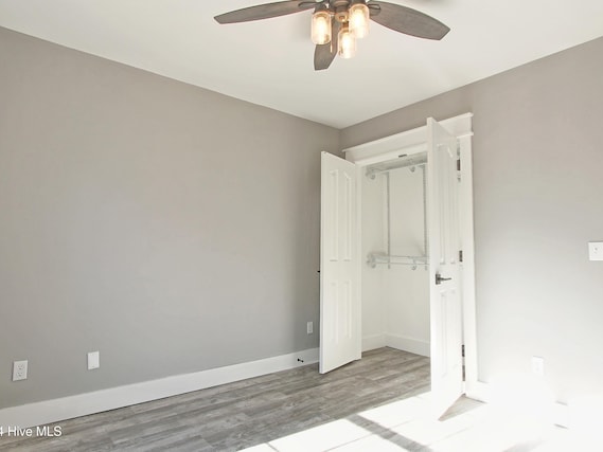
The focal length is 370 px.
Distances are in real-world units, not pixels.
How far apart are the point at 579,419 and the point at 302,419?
5.83 feet

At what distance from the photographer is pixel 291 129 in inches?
152

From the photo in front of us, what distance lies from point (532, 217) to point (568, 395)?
120cm

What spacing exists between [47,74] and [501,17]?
2965mm

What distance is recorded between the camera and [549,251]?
2564 millimetres

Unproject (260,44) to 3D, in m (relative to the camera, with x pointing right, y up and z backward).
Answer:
(-0.28, 1.25, -2.56)

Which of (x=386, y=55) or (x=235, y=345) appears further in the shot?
(x=235, y=345)

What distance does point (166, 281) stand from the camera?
296cm

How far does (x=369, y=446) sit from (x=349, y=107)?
113 inches

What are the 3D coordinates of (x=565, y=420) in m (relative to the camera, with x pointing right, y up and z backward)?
(1.72, -1.27, -2.41)

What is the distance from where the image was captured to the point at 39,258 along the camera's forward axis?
246cm

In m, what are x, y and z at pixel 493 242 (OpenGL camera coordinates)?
(1.49, -0.13, -2.86)

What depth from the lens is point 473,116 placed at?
3043mm

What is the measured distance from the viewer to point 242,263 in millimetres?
3397

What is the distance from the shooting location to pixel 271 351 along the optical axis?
3553 millimetres

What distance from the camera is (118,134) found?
280 centimetres

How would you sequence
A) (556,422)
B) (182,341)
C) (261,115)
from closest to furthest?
(556,422)
(182,341)
(261,115)

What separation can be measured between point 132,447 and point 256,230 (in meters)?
1.92

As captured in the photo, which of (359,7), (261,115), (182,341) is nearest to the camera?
(359,7)

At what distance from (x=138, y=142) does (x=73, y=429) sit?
6.63 ft

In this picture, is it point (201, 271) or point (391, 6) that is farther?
point (201, 271)

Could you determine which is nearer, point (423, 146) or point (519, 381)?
point (519, 381)

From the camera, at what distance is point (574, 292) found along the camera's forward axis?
243 cm
